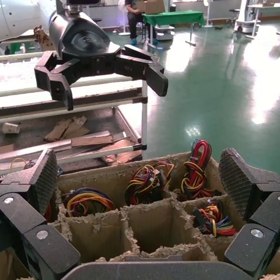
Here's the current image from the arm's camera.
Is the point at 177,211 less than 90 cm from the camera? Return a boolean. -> True
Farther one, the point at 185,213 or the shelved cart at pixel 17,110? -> I'd go with the shelved cart at pixel 17,110.
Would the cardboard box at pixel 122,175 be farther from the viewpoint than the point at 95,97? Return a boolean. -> False
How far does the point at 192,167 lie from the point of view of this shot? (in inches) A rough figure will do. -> 19 in, roughly.
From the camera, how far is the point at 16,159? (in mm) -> The depth is 1282 mm.
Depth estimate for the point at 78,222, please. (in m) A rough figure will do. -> Approximately 0.39 m.
